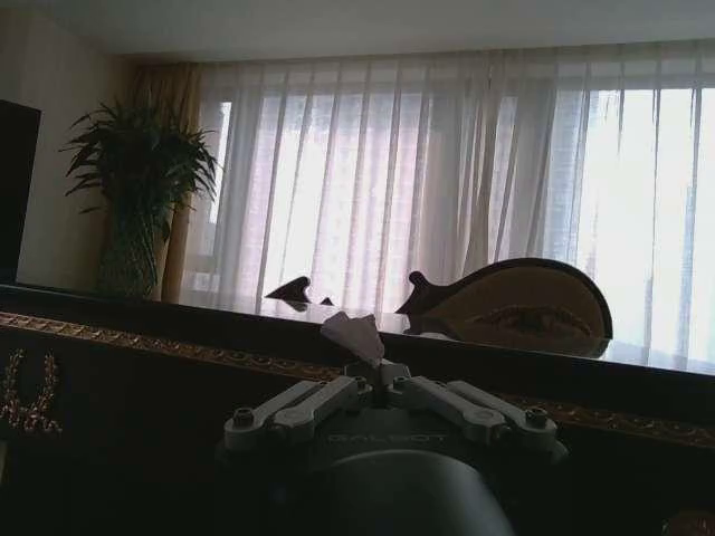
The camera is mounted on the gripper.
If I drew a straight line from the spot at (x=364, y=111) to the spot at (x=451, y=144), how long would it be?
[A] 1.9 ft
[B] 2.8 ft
A

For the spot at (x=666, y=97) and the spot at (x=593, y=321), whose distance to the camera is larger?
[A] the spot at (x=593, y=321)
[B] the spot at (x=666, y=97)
B

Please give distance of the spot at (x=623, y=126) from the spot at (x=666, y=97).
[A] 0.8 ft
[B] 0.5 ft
A

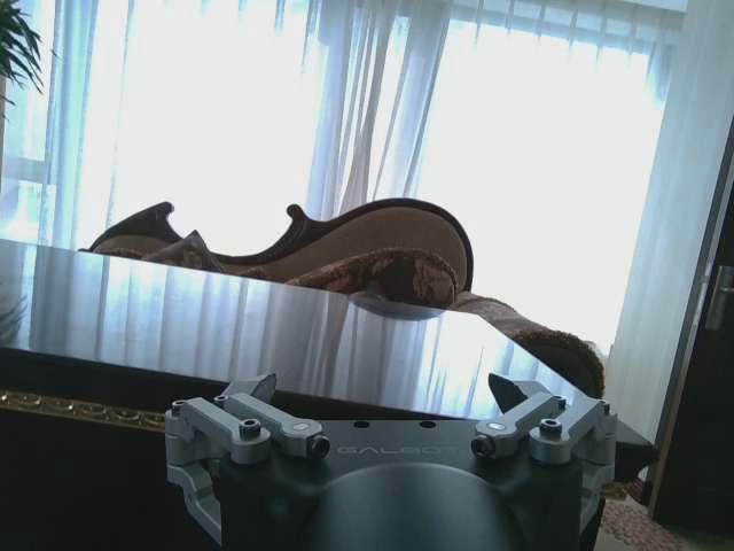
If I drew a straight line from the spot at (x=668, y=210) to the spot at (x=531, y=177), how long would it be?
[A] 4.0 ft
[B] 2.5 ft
B

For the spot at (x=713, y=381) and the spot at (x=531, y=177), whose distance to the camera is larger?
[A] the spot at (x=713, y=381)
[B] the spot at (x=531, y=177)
B

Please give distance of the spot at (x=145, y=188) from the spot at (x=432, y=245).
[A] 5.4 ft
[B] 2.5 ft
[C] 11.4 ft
A

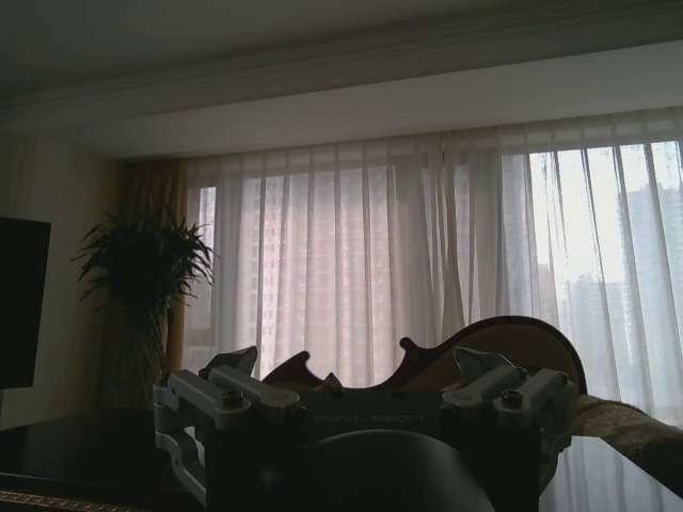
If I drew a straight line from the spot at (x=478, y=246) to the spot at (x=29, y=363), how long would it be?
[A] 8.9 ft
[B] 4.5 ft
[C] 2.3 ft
A

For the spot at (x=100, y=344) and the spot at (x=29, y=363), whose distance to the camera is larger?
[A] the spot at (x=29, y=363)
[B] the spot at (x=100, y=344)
B

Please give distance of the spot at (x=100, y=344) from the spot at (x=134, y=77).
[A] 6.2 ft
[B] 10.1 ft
A

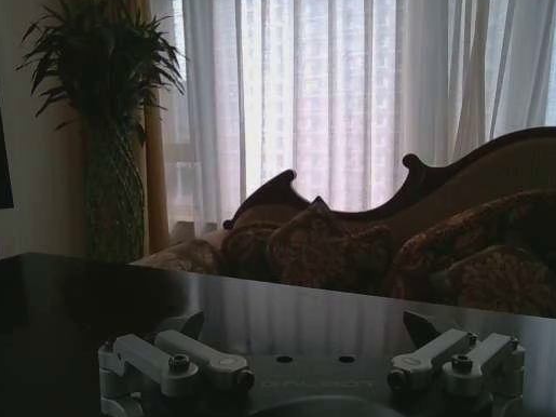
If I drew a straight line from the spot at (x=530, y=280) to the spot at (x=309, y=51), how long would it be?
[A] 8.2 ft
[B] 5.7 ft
B

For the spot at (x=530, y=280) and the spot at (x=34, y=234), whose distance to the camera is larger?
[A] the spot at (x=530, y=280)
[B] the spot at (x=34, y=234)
B

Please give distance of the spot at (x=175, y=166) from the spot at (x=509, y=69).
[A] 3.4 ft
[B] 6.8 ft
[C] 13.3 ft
B

